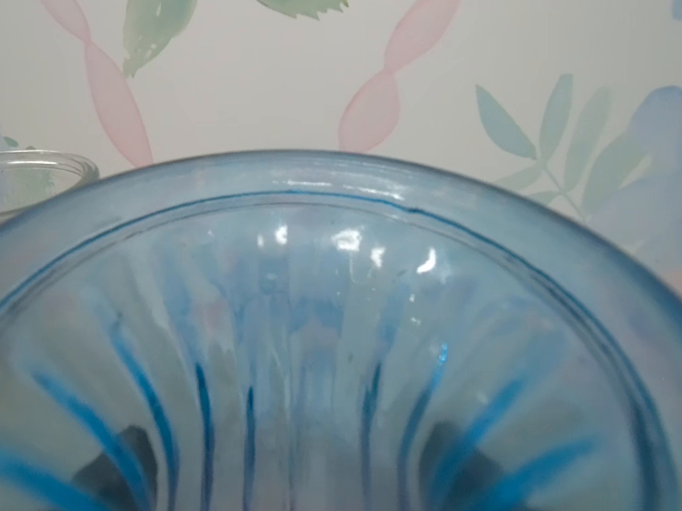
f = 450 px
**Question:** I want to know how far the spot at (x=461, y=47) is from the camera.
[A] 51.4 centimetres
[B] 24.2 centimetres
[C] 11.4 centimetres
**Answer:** B

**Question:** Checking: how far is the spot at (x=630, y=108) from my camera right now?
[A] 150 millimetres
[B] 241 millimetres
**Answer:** B

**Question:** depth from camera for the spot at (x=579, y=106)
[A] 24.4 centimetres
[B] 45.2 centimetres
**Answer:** A

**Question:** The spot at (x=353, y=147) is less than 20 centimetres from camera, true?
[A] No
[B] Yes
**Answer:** A

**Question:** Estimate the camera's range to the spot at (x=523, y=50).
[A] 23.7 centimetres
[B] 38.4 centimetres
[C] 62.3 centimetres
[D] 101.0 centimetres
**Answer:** A

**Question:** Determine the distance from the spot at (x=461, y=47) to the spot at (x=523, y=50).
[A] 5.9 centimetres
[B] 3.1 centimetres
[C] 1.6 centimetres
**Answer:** B

